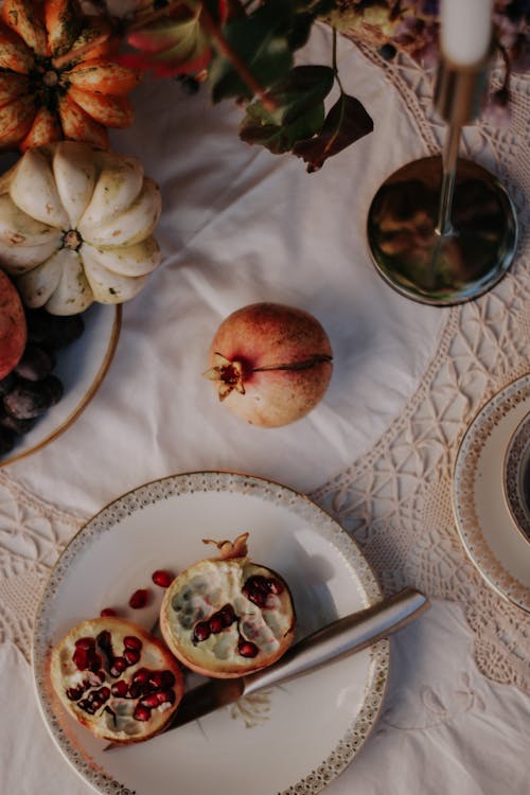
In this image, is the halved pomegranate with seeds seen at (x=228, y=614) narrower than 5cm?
No
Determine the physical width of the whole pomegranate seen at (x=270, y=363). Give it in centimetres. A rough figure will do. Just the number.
7
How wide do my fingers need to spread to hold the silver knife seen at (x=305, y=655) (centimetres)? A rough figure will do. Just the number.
2
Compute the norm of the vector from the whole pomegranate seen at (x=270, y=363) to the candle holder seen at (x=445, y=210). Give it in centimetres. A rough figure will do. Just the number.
13
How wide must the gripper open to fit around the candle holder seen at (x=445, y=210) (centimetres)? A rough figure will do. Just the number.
8
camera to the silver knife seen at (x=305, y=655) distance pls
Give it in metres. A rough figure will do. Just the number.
0.76
